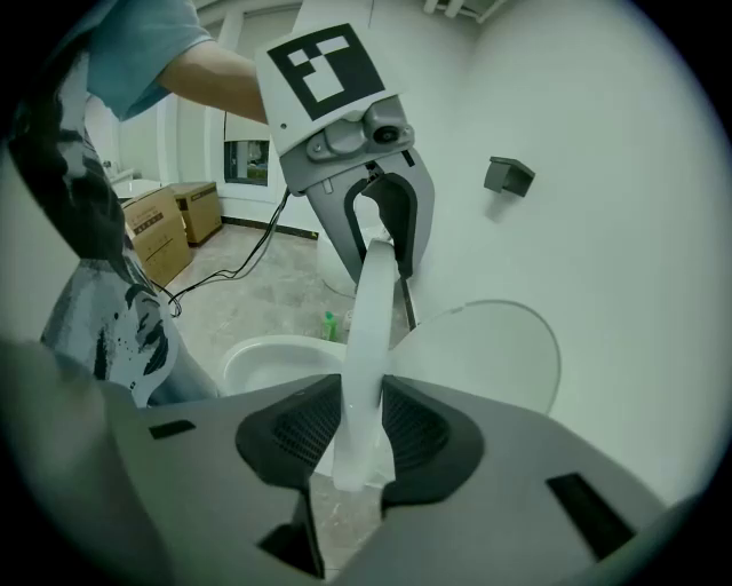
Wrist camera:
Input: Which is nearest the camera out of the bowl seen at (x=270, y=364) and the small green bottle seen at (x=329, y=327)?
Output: The bowl
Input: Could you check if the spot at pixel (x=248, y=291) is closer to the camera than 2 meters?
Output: Yes
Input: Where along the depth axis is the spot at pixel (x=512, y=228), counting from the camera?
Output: 0.515 meters
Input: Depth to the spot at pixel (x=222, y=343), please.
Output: 0.818 meters
